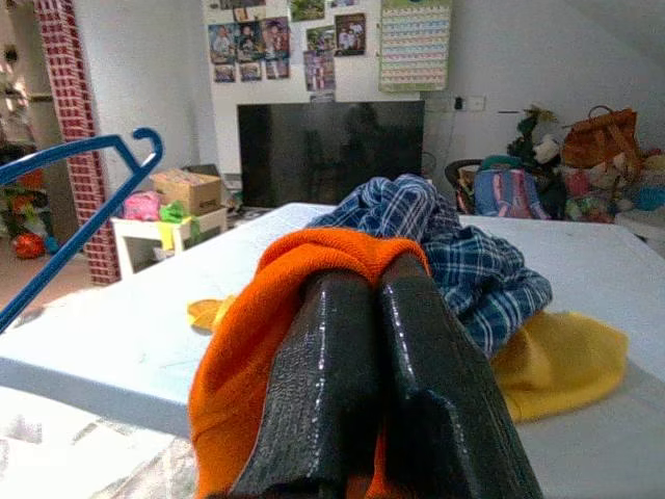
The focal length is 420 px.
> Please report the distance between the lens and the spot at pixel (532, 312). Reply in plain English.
I'd say 11.8 inches.
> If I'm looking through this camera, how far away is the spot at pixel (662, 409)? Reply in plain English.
12.3 inches.
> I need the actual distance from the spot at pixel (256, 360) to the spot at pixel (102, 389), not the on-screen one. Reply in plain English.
The distance is about 13.8 inches.
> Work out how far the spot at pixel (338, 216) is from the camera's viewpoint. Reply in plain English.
Roughly 14.3 inches.
